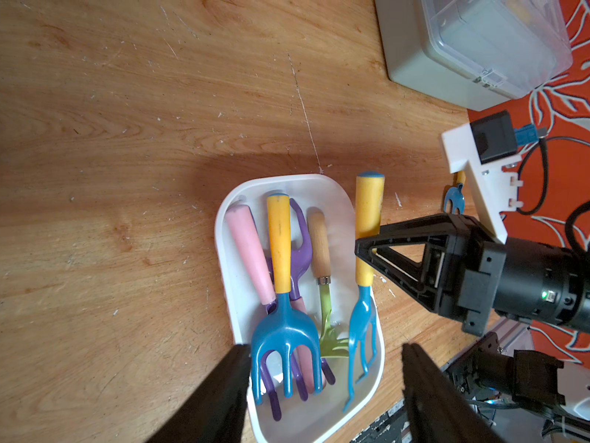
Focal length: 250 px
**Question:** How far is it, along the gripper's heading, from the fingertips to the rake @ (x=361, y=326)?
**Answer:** 11.8 cm

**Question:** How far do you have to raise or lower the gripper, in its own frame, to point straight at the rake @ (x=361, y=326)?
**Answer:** Down 12.5 cm

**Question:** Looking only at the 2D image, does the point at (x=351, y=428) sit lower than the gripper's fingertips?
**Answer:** Yes

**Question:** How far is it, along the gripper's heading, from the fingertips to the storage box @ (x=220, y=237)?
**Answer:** 12.1 cm

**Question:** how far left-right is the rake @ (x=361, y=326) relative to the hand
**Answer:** Right 4.0 cm

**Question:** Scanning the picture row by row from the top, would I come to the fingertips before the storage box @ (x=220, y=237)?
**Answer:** No

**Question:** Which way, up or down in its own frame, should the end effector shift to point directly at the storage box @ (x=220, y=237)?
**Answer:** Down

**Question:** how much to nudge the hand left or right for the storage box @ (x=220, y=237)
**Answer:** Left 8.9 cm

